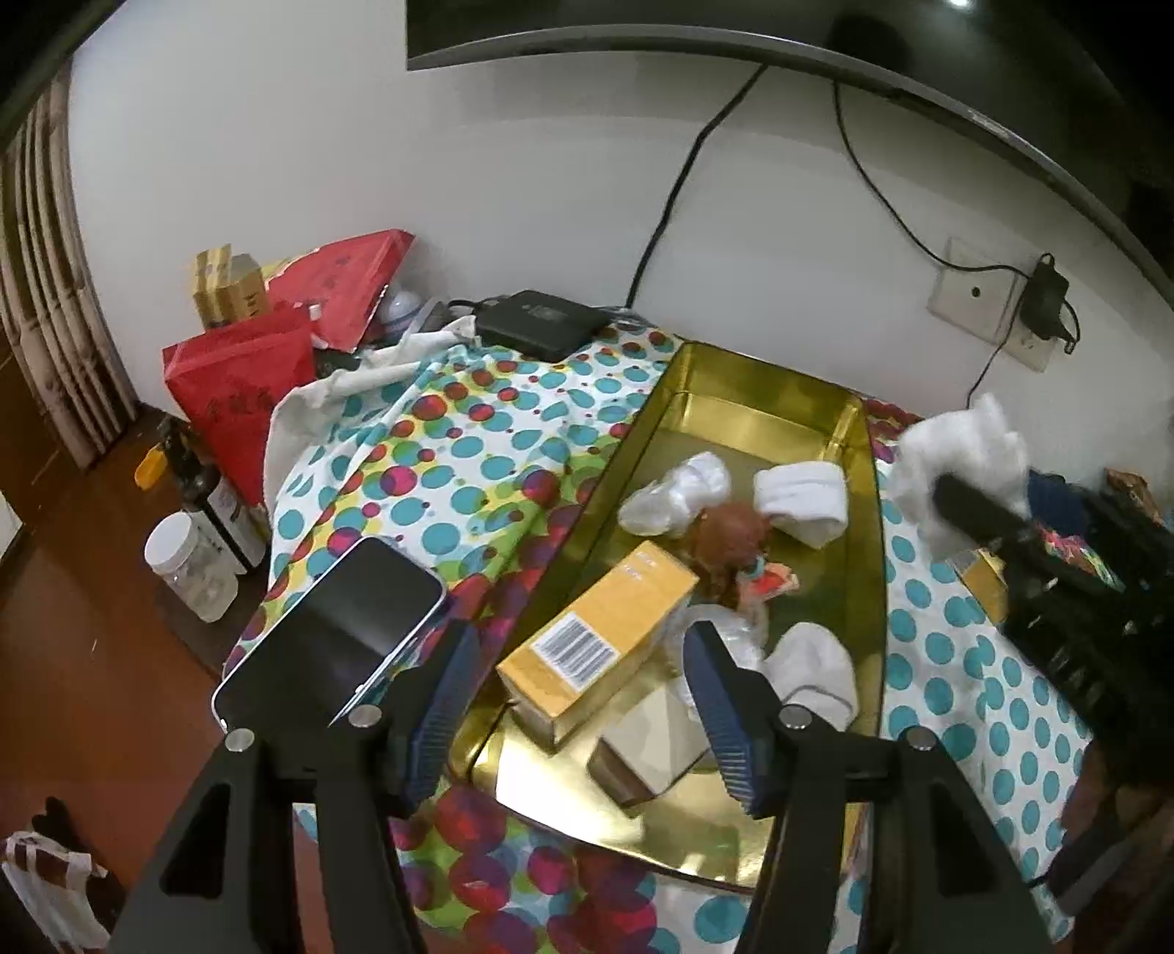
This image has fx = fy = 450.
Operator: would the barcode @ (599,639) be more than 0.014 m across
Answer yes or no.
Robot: yes
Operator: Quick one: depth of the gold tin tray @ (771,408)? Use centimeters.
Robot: 33 cm
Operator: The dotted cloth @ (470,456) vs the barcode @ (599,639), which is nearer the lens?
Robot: the barcode
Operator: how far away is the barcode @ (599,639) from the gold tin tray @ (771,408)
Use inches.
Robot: 10 in
